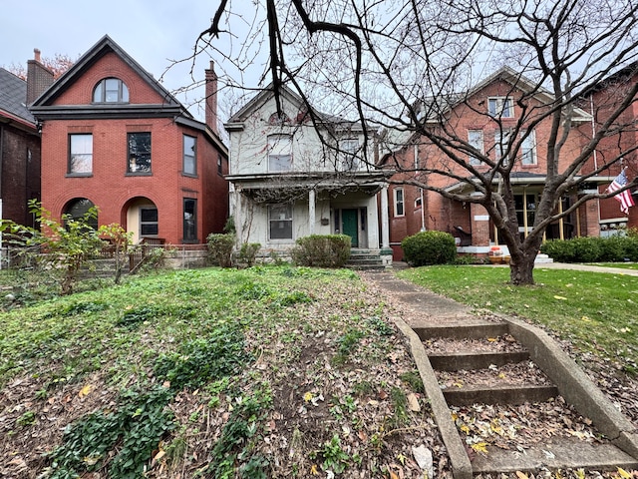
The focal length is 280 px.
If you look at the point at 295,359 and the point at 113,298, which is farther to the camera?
the point at 113,298

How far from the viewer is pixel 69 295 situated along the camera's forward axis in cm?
566

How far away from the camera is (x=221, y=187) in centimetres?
1636

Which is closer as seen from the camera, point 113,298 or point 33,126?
point 113,298

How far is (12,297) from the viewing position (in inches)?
207

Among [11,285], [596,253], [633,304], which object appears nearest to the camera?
[633,304]

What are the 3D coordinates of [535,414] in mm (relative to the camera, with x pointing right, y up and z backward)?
(1910, -1541, -2467)

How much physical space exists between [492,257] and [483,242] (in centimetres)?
78

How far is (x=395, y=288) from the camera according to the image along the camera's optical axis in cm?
659

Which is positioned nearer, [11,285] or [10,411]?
[10,411]

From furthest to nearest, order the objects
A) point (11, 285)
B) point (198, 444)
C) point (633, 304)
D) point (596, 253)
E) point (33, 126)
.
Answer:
point (33, 126), point (596, 253), point (11, 285), point (633, 304), point (198, 444)

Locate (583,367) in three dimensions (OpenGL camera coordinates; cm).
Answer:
(260, -126, -275)

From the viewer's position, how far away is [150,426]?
217 cm

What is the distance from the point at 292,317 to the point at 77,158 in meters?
14.7

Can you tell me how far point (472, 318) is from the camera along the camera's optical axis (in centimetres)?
385

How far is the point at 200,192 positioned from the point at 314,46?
474 inches

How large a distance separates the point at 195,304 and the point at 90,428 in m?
2.17

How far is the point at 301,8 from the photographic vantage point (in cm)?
233

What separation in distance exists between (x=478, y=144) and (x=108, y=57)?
1786 centimetres

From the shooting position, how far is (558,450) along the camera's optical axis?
212cm

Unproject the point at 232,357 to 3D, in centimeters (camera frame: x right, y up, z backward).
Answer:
(-87, -119, -282)

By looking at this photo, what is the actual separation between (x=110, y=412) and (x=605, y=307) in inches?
249

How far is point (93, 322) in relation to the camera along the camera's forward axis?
373cm
